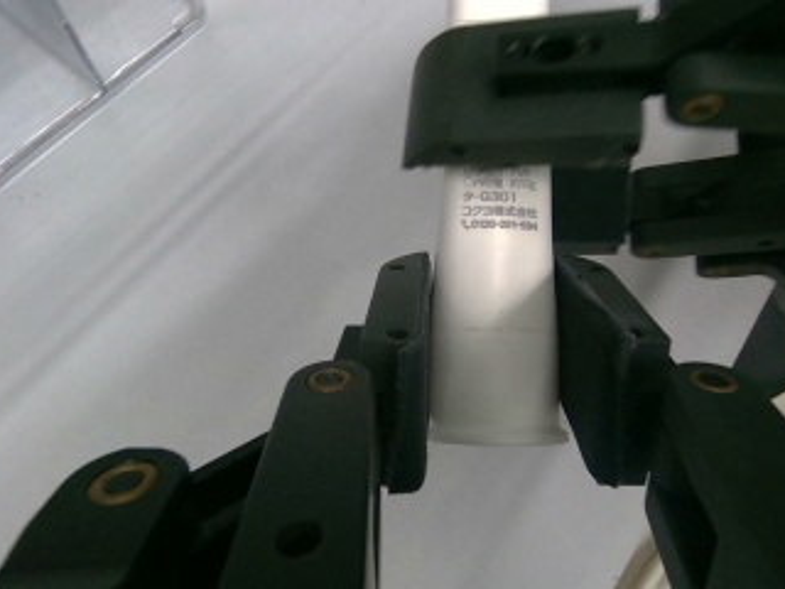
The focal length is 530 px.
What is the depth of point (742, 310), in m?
0.23
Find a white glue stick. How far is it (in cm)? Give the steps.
Pixel: (494, 330)
Opposite edges: (435, 305), (553, 305)
Apparent size = 553 - 435 = 118 px
Physical size ~ 2.0 cm
Distance from the camera = focal length * physical size / apparent size = 530 * 2.0 / 118 = 9.0 cm
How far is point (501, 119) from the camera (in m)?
0.07
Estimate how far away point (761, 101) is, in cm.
7.5
